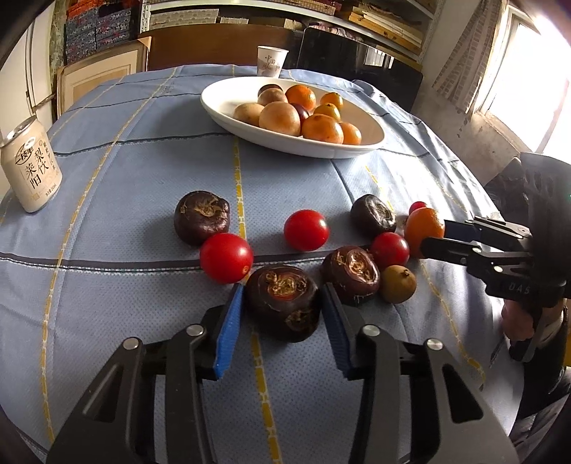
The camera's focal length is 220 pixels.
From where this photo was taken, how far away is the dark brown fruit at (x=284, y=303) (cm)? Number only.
10.9
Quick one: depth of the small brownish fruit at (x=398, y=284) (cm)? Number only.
13.0
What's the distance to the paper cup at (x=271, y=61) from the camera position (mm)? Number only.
385
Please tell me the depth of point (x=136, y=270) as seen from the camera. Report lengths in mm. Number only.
123
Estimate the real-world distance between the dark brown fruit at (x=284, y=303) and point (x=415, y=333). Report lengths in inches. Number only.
4.2
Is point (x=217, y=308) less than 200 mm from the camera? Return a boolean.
true
